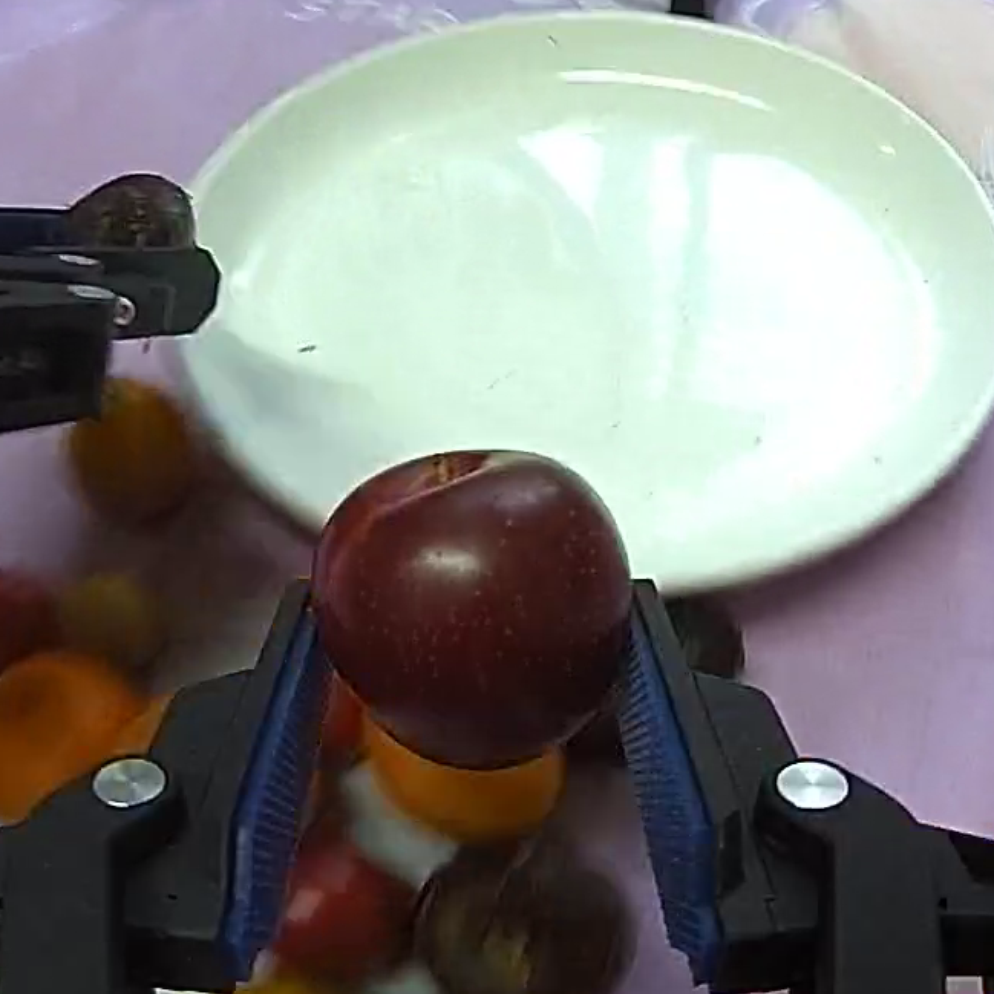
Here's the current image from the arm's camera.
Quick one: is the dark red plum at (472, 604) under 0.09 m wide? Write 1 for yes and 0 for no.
1

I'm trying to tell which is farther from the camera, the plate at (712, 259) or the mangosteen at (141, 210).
The plate.

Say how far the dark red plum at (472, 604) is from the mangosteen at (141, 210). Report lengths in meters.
0.142 m.

